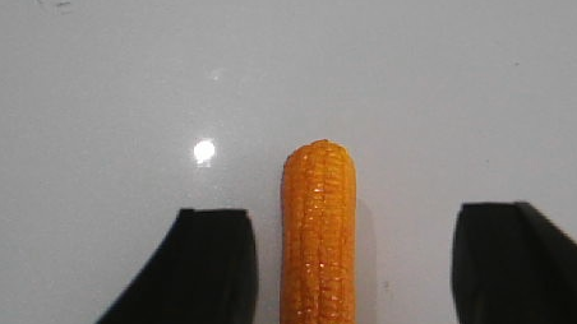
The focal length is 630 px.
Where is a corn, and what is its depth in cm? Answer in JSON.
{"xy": [318, 172], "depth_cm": 35.3}
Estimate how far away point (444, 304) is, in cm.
35.3
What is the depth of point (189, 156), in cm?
41.1
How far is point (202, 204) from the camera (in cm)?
39.1
